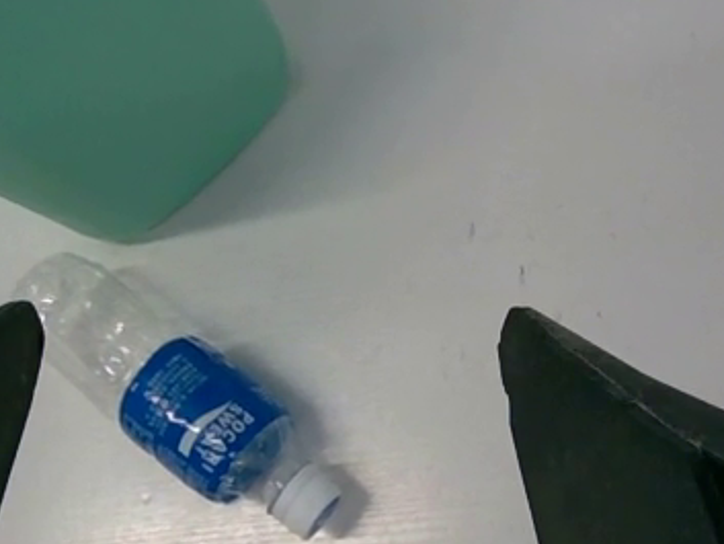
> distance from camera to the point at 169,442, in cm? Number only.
39.1
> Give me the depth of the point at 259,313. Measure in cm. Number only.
46.2
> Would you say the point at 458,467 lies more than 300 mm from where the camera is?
Yes.
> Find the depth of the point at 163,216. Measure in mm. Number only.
483
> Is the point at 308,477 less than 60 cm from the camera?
Yes.
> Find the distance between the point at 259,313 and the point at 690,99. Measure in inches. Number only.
10.3
